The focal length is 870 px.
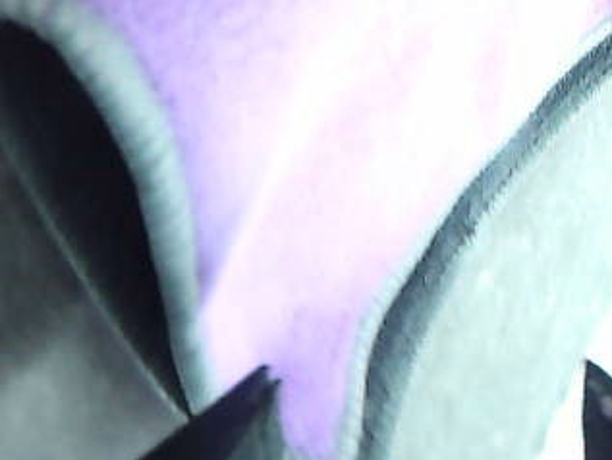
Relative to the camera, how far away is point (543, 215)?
0.298 m

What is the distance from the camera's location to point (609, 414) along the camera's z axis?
0.105m

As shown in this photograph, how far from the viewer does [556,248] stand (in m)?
0.319

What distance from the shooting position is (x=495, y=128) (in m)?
0.220

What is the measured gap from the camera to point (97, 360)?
0.143 m

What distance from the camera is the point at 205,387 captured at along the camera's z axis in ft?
0.430

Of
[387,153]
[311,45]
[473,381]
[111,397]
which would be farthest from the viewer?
[473,381]

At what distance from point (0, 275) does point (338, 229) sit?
63 mm

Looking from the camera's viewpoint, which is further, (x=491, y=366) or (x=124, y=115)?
(x=491, y=366)

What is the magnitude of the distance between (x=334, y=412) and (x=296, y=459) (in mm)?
15

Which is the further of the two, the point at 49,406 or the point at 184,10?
the point at 49,406

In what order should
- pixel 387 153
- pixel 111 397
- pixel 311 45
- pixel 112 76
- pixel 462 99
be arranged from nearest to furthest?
pixel 112 76 < pixel 311 45 < pixel 111 397 < pixel 387 153 < pixel 462 99

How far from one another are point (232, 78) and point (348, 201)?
0.201ft

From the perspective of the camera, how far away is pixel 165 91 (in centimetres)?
10.2

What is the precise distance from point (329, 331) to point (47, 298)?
0.183 ft

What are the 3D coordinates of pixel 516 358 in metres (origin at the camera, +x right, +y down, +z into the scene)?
(0.075, 0.046, 0.309)

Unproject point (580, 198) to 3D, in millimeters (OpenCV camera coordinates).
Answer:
(105, -12, 329)

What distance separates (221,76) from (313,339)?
0.224 feet

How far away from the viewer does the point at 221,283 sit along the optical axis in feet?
0.408

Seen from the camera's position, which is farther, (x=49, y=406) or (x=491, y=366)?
(x=491, y=366)

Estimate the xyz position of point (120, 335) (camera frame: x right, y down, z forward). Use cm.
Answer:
(-2.9, 1.6, 14.5)

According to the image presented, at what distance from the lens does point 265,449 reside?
113 millimetres

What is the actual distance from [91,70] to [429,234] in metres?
0.120
